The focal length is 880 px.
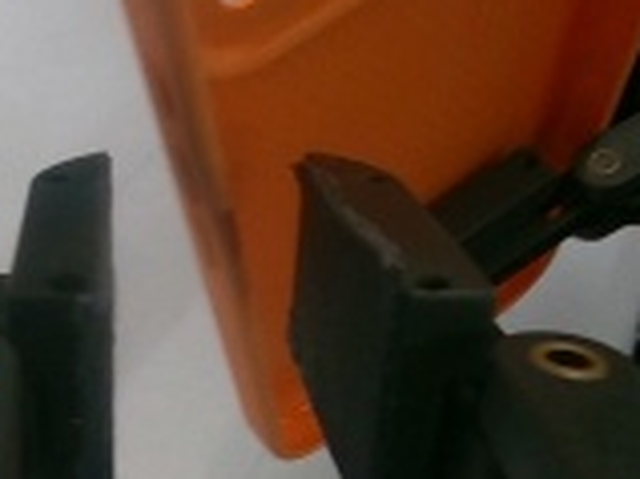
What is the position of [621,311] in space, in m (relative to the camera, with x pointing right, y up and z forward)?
(0.123, -0.031, 0.395)

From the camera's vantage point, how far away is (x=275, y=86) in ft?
0.389

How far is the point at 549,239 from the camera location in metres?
0.168

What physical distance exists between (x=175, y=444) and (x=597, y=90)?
0.525 ft

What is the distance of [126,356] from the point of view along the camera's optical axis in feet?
0.894

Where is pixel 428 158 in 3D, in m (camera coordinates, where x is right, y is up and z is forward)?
(0.017, 0.013, 0.155)

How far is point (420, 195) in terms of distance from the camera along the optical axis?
6.35 inches

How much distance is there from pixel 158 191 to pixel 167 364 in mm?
74

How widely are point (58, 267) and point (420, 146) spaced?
0.259 feet

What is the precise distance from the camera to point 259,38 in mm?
114

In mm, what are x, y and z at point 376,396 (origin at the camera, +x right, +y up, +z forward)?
(5, -16, 89)

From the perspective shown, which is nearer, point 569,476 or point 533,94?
point 569,476

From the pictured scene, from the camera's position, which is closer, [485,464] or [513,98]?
[485,464]

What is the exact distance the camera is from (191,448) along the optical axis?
0.263 metres

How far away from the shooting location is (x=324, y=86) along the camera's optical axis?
0.125 meters

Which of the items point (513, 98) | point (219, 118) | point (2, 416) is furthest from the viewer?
point (513, 98)

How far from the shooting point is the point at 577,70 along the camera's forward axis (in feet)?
0.535

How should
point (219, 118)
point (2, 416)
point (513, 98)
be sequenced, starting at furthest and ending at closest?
point (513, 98) > point (219, 118) > point (2, 416)

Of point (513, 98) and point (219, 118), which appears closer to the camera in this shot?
point (219, 118)

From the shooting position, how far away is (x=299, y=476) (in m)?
0.276

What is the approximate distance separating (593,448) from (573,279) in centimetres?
33.3

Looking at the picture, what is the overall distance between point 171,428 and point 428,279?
195 mm

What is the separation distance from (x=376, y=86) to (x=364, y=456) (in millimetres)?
59
